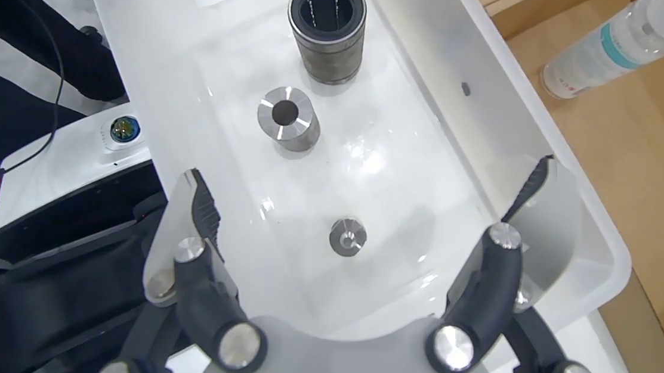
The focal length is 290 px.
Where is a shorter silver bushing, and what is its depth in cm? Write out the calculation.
Position in the image: (288, 120)
Opposite edges: (274, 139), (307, 97)
Apparent size = sqrt((307 - 274)**2 + (139 - 97)**2) = 53 px
Physical size ~ 3.6 cm
Distance = focal length * physical size / apparent size = 290 * 3.6 / 53 = 19.7 cm
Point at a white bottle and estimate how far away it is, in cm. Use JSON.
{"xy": [654, 25], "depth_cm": 14.8}
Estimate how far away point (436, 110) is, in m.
0.246
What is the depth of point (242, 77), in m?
0.249
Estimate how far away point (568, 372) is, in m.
0.064
